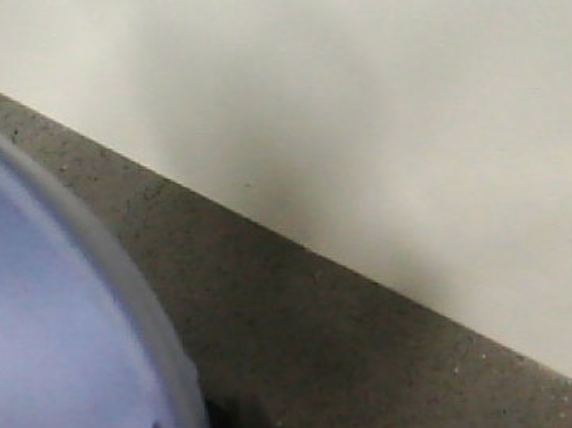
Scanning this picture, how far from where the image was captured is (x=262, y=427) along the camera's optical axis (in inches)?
4.00

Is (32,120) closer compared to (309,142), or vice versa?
(309,142)

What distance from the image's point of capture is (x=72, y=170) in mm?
460

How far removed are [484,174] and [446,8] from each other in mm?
76

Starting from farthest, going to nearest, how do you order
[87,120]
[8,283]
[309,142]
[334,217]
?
[87,120] > [334,217] > [309,142] > [8,283]

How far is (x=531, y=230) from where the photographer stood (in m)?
0.343

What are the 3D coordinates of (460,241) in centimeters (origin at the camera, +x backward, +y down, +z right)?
(-36.8, 1.3, 8.0)

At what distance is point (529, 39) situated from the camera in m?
0.285

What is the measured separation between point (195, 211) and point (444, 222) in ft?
0.484

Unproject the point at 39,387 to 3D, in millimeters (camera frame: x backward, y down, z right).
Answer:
(-139, 32, -45)

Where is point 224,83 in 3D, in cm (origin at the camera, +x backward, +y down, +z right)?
(-37.3, -6.2, -2.9)

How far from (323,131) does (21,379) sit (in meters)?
0.242

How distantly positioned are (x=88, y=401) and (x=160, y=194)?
0.322 meters

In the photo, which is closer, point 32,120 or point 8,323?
point 8,323

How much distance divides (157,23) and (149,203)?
118mm

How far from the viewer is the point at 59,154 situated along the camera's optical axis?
0.467 meters

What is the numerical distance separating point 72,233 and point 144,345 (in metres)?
0.020

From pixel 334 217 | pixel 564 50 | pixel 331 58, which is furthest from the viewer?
pixel 334 217

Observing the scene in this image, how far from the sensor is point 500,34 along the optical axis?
28.8 centimetres

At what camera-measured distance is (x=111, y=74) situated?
1.344ft

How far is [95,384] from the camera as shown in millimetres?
134

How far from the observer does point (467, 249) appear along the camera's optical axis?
369 millimetres

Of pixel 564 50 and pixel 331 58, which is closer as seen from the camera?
pixel 564 50
